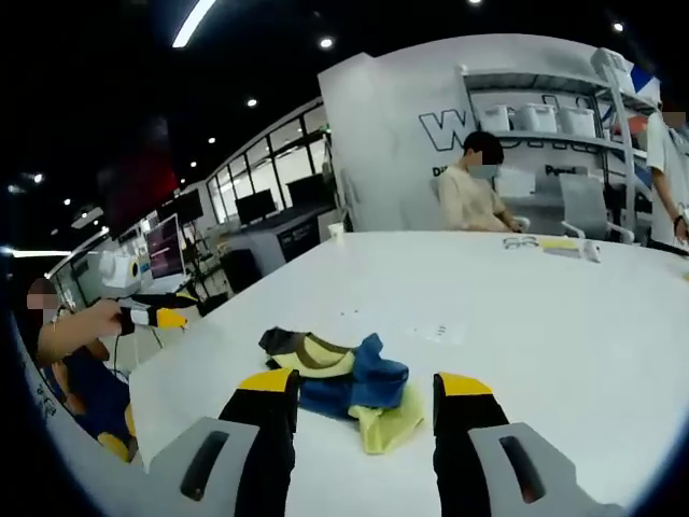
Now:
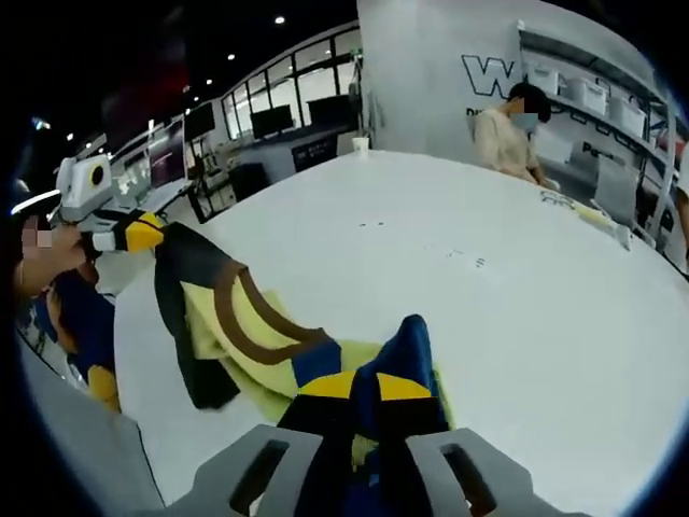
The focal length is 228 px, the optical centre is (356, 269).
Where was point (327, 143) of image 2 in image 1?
[309, 226]
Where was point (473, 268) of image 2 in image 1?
[435, 337]
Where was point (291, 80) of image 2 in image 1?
[269, 161]
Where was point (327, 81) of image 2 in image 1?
[302, 160]
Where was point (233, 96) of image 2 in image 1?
[216, 179]
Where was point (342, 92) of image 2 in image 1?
[317, 170]
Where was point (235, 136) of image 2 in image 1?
[222, 220]
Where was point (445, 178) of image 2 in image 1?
[412, 253]
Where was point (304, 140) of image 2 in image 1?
[287, 225]
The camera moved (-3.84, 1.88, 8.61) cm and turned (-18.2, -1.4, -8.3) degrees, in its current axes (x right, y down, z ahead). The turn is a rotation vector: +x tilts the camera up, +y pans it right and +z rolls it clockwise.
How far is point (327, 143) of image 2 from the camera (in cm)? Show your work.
In image 1: (309, 226)
Lens distortion: too large to triangulate
Estimated depth ≈ 215.3 cm
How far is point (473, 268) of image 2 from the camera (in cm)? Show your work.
In image 1: (435, 337)
Lens distortion: too large to triangulate
Estimated depth ≈ 32.2 cm
